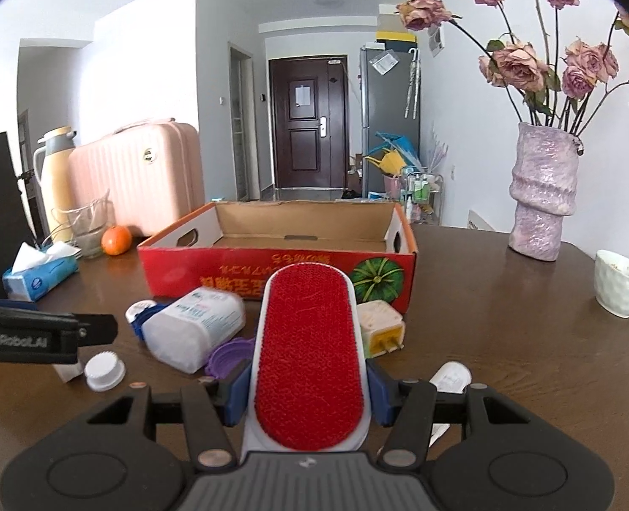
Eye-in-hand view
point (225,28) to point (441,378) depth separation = 253.6cm
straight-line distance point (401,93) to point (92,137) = 322.1cm
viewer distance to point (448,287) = 38.2cm
